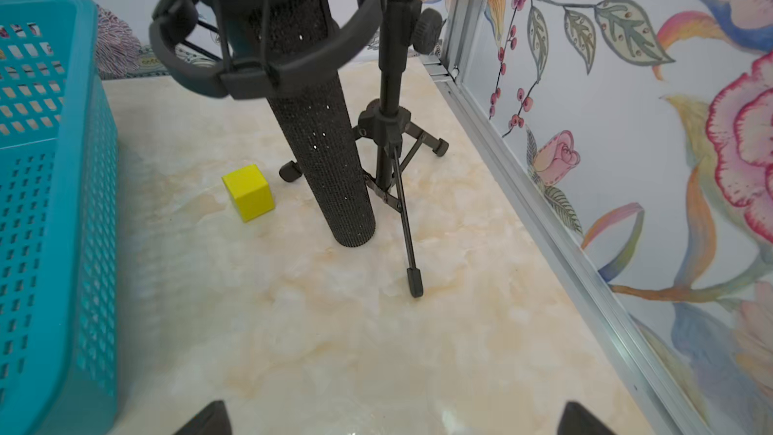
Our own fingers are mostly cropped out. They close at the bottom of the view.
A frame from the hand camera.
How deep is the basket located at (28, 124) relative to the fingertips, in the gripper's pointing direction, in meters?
~0.240 m
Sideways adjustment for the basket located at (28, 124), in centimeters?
Left: 33.6 cm
